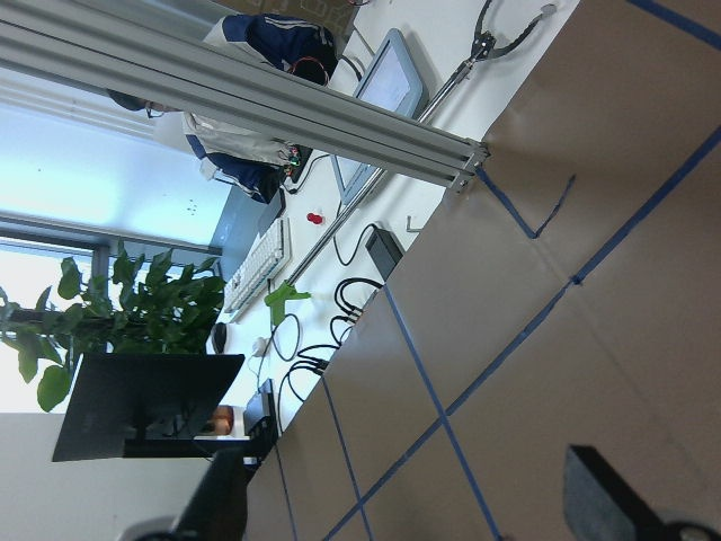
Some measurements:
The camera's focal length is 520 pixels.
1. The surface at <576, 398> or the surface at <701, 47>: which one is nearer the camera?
Comparing how far the surface at <576, 398> and the surface at <701, 47> are from the camera, the nearer is the surface at <701, 47>.
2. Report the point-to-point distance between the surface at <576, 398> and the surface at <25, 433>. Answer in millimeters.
As the crow flies, the surface at <576, 398> to the surface at <25, 433> is 1784 millimetres.
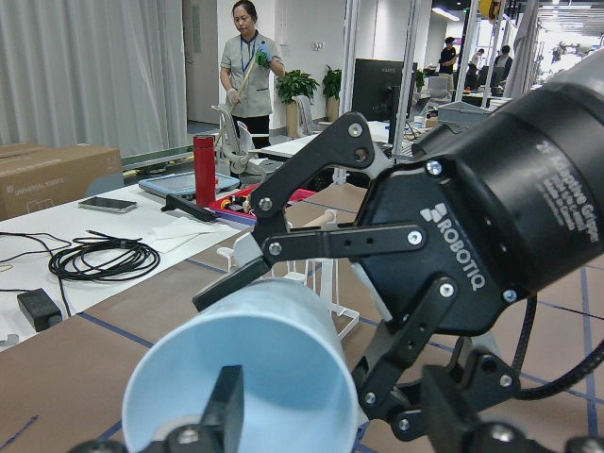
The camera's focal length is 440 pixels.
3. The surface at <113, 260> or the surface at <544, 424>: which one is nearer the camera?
Comparing how far the surface at <113, 260> and the surface at <544, 424> are from the camera, the nearer is the surface at <544, 424>.
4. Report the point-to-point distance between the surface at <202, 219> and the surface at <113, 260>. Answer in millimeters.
As the crow flies, the surface at <202, 219> to the surface at <113, 260> is 320 millimetres.
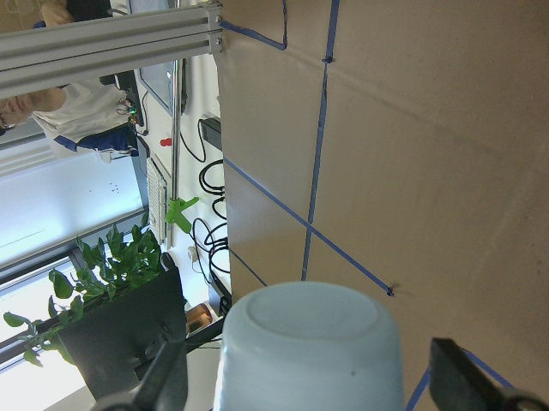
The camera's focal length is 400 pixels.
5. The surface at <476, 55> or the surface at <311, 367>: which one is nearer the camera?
Comparing how far the surface at <476, 55> and the surface at <311, 367> are from the camera, the nearer is the surface at <311, 367>.
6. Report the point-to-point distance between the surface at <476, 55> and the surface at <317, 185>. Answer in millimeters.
As the crow flies, the surface at <476, 55> to the surface at <317, 185> is 271 millimetres.
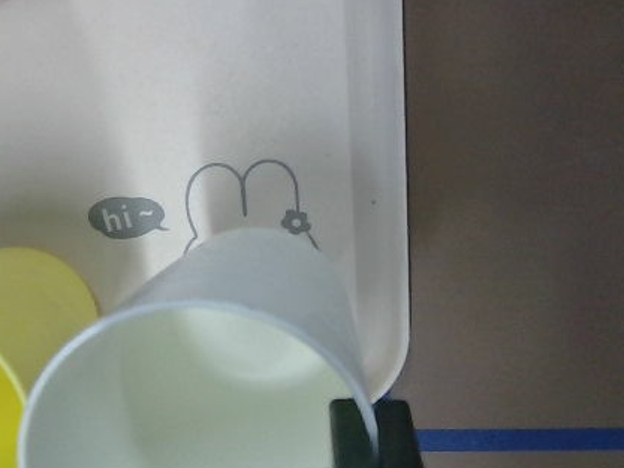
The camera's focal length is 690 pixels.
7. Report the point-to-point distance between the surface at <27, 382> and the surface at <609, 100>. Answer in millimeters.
As the crow flies, the surface at <27, 382> to the surface at <609, 100> is 208 millimetres.
